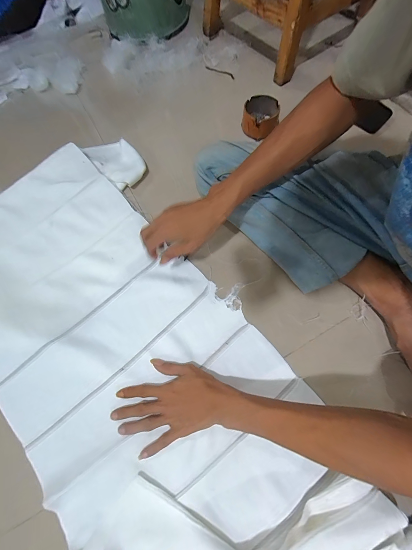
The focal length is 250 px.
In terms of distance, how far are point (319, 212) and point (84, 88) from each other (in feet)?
2.406

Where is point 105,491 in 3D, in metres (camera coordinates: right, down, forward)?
(-0.146, 0.316, 0.364)

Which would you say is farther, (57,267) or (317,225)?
(57,267)

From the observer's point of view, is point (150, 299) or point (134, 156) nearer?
point (150, 299)

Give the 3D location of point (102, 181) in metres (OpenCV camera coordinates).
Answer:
(-0.222, -0.201, 0.526)

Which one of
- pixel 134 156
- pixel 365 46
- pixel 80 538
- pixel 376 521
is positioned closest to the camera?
pixel 365 46

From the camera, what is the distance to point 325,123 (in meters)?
0.324

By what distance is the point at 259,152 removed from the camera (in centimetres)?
35.0

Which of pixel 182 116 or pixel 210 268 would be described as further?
pixel 182 116

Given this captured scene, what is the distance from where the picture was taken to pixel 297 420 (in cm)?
27.9

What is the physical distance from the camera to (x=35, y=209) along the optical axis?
0.525 m

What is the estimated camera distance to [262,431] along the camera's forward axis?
309mm

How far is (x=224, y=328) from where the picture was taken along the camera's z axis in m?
0.434

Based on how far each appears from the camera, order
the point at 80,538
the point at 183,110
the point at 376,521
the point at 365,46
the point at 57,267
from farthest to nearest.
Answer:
1. the point at 183,110
2. the point at 57,267
3. the point at 80,538
4. the point at 376,521
5. the point at 365,46

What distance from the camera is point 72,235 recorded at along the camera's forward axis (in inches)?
19.72

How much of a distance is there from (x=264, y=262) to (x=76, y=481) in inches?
17.96

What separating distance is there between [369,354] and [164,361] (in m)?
0.340

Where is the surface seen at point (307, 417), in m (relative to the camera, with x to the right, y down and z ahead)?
(0.112, 0.157, 0.275)

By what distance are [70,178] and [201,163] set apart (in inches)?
11.84

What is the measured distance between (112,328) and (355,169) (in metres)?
0.493

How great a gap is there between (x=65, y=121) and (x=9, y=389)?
0.786 meters

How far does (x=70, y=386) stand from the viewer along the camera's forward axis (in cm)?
41.8

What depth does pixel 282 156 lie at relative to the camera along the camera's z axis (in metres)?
0.340
